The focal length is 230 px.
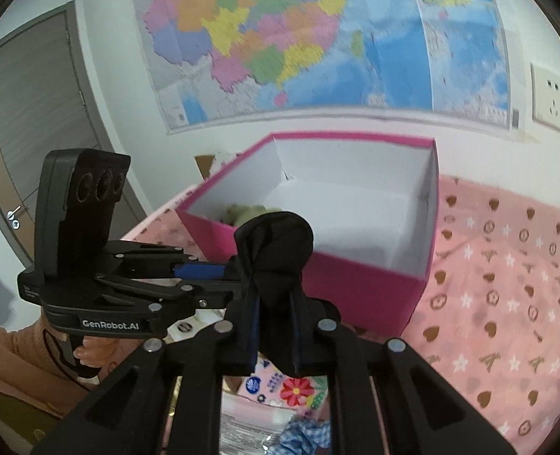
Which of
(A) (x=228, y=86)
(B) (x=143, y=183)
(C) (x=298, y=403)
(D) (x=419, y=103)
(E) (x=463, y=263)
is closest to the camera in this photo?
(C) (x=298, y=403)

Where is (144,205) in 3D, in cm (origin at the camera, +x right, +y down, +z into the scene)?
(-89.9, -14.3, 132.9)

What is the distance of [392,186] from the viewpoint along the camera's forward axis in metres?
0.34

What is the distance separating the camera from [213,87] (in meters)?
0.45

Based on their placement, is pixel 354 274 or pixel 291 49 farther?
pixel 291 49

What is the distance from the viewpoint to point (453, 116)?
0.23 m

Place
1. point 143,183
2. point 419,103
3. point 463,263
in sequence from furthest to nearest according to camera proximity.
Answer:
point 143,183 → point 419,103 → point 463,263

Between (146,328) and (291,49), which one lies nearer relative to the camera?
(146,328)

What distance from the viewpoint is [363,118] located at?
1.062 feet

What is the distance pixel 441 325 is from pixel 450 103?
28.5cm

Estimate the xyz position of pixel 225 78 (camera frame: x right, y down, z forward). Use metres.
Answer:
(-0.119, -0.328, 0.420)

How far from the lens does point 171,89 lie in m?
0.55

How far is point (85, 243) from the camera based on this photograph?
0.333 feet

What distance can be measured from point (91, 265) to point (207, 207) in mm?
217

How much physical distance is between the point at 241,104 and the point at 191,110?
20.6cm

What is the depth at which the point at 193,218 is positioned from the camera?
25.0 centimetres

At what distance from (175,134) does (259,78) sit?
434mm

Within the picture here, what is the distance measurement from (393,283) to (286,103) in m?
0.37

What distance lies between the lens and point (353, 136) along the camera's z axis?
0.32 m

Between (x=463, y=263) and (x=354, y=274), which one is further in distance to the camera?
(x=463, y=263)

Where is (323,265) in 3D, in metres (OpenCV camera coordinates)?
(0.032, 0.028, 0.165)

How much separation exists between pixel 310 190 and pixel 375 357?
36.9cm

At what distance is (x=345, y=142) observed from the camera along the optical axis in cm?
33.4
